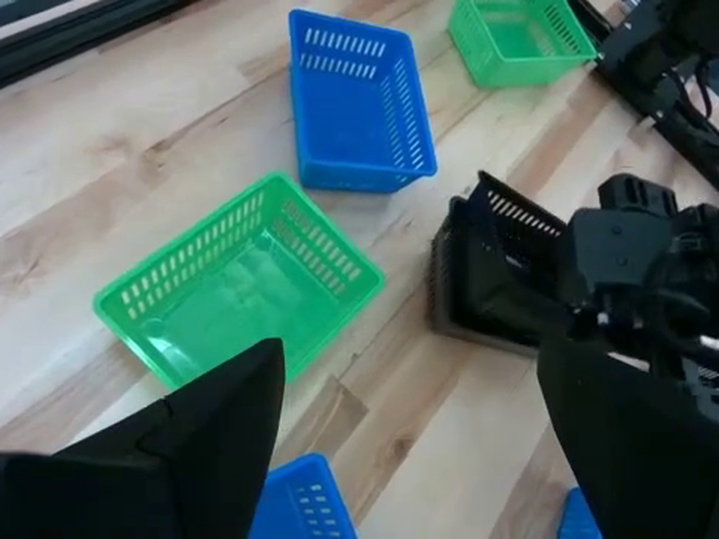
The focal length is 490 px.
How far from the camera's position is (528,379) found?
43.0cm

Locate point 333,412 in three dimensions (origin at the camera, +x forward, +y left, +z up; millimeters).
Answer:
(357, 19, -106)

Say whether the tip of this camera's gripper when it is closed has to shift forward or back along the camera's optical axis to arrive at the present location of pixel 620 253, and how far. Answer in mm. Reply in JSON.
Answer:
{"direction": "forward", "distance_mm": 149}

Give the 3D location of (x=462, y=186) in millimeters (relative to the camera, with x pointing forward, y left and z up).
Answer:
(487, -103, 83)

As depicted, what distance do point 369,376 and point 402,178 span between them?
0.164m

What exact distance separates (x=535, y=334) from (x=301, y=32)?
0.326 metres

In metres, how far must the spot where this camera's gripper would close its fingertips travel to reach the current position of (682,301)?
0.206

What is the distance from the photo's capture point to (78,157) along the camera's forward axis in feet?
1.174

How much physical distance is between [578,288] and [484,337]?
15.0cm

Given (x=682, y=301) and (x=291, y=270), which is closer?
(x=682, y=301)

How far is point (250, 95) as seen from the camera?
43.4cm

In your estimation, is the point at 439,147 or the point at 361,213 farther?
the point at 439,147

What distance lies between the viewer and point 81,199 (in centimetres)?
34.8

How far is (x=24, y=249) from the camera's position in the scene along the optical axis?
1.059 feet

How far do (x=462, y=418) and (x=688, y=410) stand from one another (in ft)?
1.127

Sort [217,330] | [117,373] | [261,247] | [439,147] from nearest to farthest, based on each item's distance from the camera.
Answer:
[117,373] < [217,330] < [261,247] < [439,147]

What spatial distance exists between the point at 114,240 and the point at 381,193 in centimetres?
22.4

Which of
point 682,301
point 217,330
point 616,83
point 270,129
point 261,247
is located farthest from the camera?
point 616,83

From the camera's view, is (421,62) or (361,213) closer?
(361,213)

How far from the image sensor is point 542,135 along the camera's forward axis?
1.853 feet

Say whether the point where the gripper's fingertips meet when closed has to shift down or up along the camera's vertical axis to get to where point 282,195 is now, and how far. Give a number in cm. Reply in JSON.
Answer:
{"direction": "up", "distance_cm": 7.4}

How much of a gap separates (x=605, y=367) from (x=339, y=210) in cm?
35.2

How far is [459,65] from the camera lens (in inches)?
21.89

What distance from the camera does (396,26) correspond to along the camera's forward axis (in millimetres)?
541

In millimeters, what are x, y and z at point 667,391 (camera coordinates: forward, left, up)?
(75, -48, -19)

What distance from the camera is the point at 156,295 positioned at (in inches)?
12.76

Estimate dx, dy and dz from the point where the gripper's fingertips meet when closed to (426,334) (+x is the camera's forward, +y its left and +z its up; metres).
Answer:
(0.300, -0.045, -0.035)
